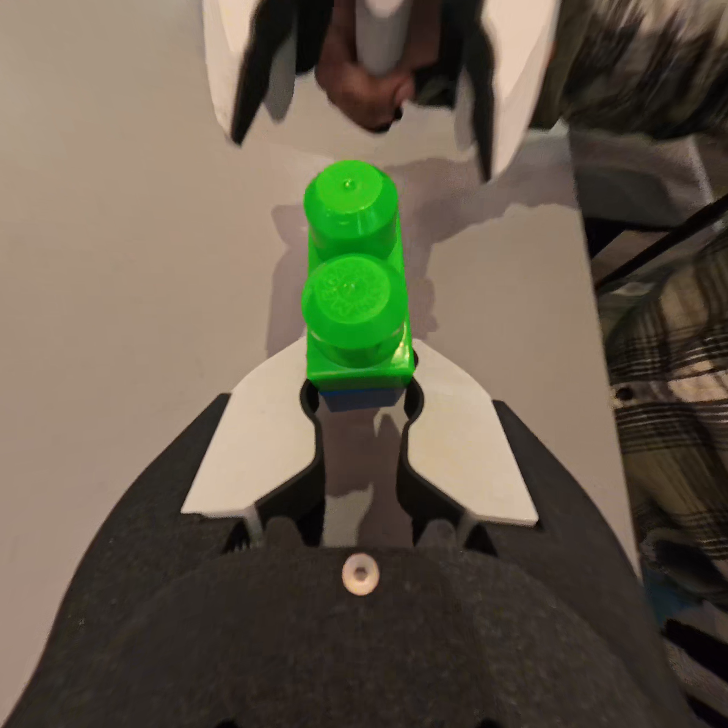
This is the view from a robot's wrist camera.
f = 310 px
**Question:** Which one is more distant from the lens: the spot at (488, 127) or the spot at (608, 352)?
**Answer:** the spot at (608, 352)

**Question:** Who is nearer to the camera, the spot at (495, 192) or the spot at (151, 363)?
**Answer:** the spot at (151, 363)

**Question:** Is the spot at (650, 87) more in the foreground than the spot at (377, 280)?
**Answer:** no

